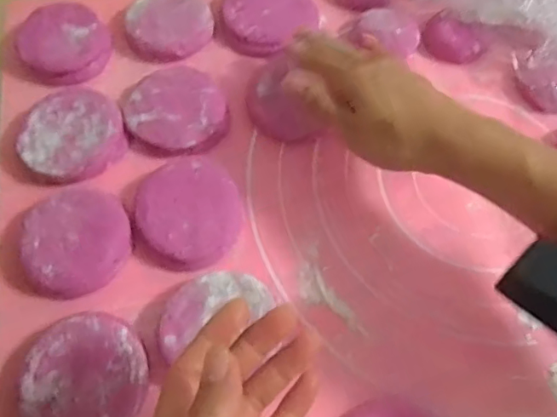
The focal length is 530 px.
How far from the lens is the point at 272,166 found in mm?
396

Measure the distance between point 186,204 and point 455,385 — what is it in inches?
8.19

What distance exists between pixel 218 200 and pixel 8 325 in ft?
0.517

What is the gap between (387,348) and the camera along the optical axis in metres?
0.336

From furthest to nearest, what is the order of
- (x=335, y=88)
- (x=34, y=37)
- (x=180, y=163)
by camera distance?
(x=34, y=37), (x=180, y=163), (x=335, y=88)

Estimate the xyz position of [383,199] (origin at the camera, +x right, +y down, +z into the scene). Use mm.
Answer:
(77, -7, 385)

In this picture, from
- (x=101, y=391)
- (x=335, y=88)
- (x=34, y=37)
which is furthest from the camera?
(x=34, y=37)

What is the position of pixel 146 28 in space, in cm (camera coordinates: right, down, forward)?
(-10.9, -14.9, 43.5)

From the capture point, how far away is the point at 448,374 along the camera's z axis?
327 millimetres

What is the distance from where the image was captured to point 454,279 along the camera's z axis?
13.96 inches

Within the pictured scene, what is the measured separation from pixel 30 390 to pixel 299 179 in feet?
0.727

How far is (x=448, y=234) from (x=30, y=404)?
0.287 meters

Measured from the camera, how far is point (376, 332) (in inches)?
13.44

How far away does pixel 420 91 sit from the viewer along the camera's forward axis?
12.53 inches

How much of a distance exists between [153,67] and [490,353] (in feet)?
1.092

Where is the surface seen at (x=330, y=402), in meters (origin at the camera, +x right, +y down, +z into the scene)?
(0.032, 0.119, 0.324)

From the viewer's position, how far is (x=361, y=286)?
35.6cm

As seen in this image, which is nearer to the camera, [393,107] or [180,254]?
[393,107]

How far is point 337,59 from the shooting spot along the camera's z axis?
0.354 m

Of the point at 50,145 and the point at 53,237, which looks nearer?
the point at 53,237

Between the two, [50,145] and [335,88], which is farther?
[50,145]

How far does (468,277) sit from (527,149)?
10.5cm

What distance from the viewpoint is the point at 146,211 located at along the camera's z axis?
1.179 ft
